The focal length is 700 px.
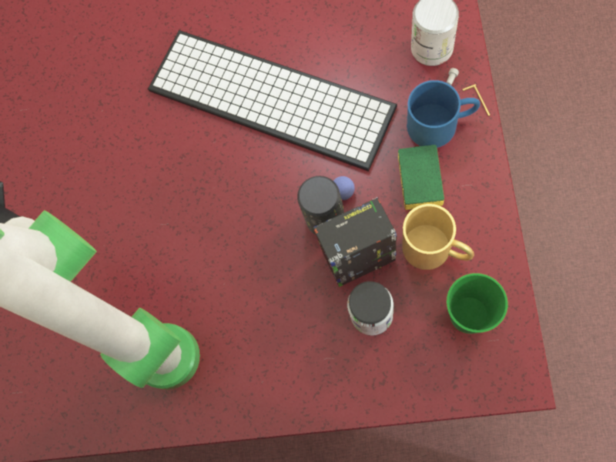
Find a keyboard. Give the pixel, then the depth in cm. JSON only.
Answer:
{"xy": [274, 99], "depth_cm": 123.2}

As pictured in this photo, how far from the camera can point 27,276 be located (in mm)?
739

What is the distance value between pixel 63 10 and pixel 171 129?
13.80 inches

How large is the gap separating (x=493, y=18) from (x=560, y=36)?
0.649ft

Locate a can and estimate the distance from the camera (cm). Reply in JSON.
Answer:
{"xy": [319, 200], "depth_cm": 105.9}

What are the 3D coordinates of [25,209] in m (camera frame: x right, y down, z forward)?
(-0.504, -0.039, 1.247)

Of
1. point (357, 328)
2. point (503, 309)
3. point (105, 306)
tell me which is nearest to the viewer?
point (105, 306)

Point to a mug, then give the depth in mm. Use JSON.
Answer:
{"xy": [431, 236], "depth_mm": 1144}

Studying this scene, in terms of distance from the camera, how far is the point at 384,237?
0.991 m

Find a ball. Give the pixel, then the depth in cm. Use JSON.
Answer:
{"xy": [345, 187], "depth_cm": 114.9}

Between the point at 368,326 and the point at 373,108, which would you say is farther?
the point at 373,108

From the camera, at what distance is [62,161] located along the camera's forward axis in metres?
1.265

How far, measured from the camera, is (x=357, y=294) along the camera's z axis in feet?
3.350

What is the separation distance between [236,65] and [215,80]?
0.046 m

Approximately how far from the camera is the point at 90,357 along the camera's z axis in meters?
1.156

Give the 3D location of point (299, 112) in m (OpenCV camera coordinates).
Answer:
(-0.014, -0.206, 1.220)

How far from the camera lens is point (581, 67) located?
196.8cm

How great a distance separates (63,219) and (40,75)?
0.298 m

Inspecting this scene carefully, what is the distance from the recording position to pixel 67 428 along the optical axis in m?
1.128

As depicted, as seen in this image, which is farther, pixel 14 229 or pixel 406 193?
pixel 406 193

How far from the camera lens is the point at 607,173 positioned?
1.874 metres
